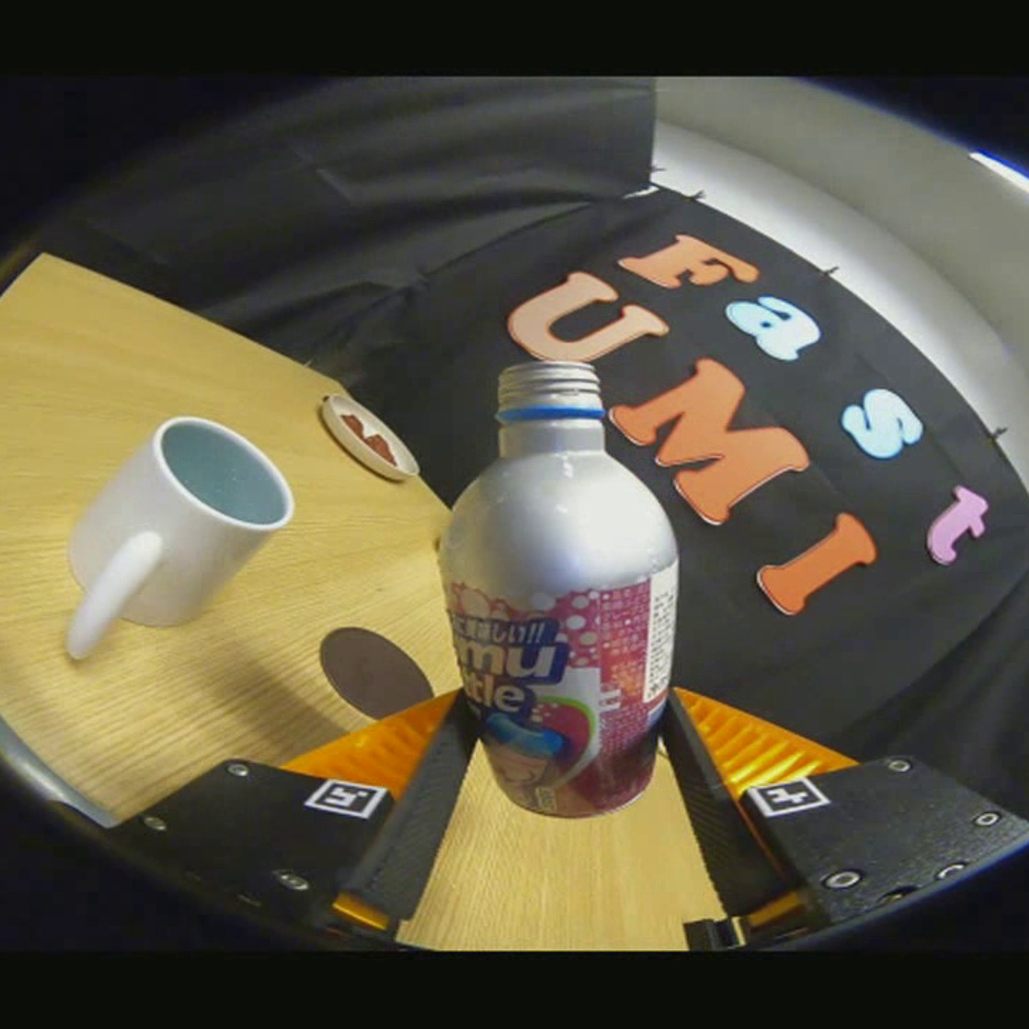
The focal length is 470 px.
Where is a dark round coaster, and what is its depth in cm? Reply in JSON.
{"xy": [376, 676], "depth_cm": 31.5}
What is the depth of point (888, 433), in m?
0.75
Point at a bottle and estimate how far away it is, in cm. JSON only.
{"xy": [560, 548], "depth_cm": 10.3}
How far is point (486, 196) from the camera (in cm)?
62.5
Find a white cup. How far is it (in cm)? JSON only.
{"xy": [192, 505], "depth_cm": 13.0}
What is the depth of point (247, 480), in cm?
19.5
